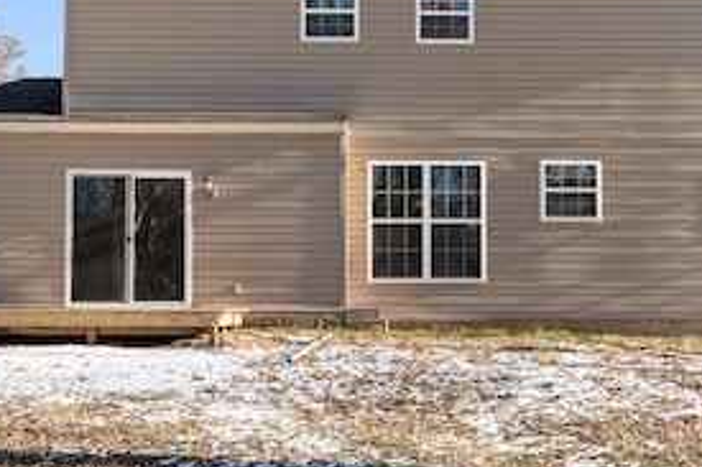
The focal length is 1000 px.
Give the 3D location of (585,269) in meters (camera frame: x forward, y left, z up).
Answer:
(14.20, -3.39, -0.51)

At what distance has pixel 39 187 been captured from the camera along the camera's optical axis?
13585 millimetres

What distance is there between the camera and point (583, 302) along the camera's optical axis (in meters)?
14.2

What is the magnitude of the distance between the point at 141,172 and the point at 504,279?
17.2 feet

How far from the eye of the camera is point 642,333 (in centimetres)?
1412

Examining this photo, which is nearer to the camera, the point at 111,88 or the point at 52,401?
the point at 52,401

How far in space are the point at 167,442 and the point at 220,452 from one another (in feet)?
1.65

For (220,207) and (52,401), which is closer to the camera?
(52,401)

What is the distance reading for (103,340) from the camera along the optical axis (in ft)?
41.6

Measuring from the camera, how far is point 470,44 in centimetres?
1440

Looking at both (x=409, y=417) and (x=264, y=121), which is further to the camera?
(x=264, y=121)

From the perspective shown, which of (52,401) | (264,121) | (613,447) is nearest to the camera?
(613,447)

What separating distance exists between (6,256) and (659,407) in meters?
8.85

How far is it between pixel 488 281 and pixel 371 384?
193 inches

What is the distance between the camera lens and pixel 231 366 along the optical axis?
10.6 metres

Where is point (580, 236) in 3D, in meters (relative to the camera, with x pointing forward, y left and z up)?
(14.23, -3.32, -0.03)

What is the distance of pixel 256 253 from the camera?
44.5 feet

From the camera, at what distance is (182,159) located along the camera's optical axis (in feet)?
44.4

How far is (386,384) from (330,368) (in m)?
0.91

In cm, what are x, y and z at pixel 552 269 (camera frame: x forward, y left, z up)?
(1420, -290, -51)

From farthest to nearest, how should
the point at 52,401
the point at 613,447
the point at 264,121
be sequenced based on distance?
the point at 264,121
the point at 52,401
the point at 613,447

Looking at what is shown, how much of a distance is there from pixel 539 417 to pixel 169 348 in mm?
5207

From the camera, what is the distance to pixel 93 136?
1361 cm
